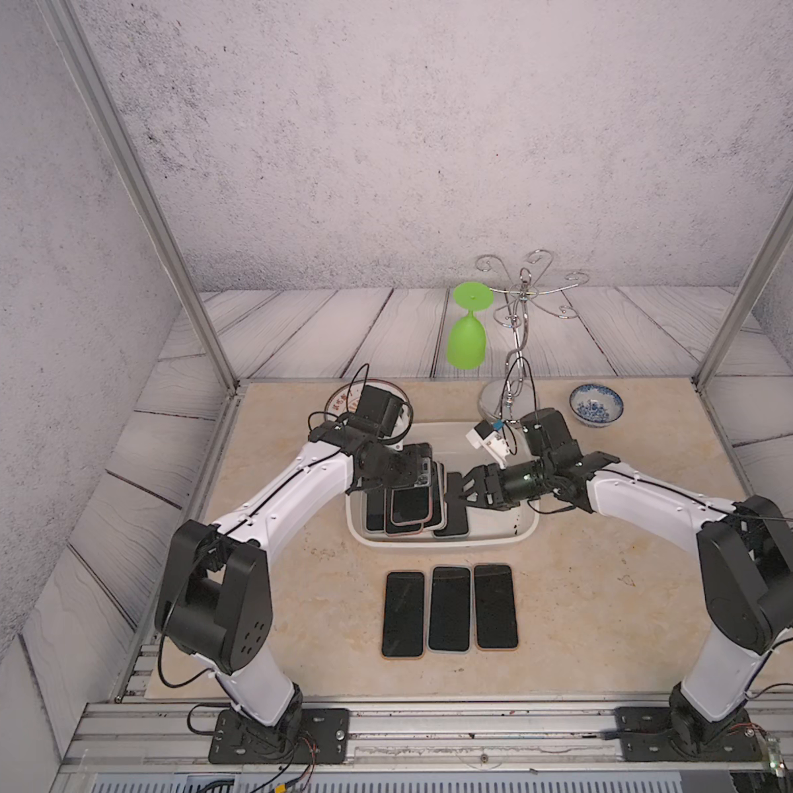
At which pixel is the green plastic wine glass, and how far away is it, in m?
(465, 339), 0.988 m
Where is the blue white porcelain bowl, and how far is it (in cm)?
(595, 405), 116.4 cm
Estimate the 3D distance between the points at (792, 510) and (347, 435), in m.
0.88
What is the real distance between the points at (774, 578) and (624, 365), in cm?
81.7
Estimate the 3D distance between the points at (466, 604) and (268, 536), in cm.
48.9
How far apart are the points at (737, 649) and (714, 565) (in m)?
0.10
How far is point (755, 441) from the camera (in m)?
1.08
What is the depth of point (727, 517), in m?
0.51
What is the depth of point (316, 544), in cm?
96.2
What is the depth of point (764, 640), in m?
0.47
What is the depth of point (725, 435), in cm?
118.7
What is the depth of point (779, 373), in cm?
100.2
